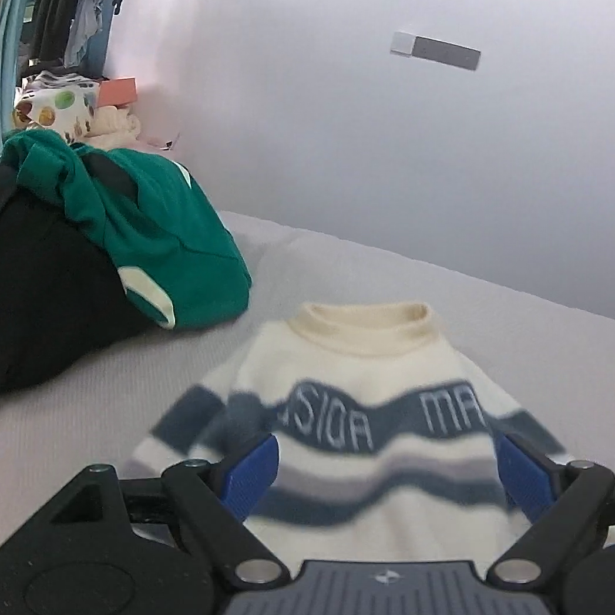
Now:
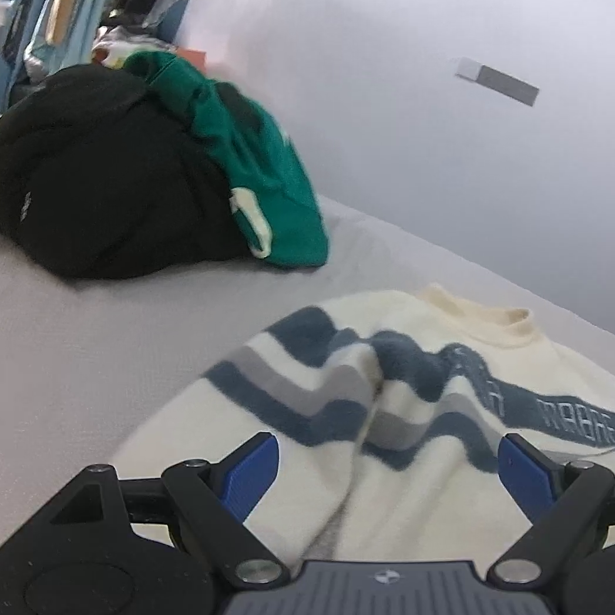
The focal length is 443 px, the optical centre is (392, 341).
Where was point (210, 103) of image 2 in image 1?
[77, 183]
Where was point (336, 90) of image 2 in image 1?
[270, 90]
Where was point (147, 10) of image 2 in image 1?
[62, 52]
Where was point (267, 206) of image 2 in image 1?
[162, 274]
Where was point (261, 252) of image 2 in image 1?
[167, 323]
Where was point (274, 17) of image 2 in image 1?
[196, 28]
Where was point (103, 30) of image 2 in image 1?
[25, 81]
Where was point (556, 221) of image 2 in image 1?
[520, 187]
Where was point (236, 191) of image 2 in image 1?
[121, 272]
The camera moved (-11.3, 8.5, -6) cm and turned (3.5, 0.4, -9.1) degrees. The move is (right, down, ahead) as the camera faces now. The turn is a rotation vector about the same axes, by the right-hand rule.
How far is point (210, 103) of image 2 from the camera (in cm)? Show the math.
Match in image 1: (77, 183)
Lens distortion: too large to triangulate
Estimated depth ≈ 48.1 cm
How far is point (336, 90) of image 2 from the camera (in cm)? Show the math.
Match in image 1: (270, 90)
Lens distortion: too large to triangulate
Estimated depth ≈ 173.4 cm
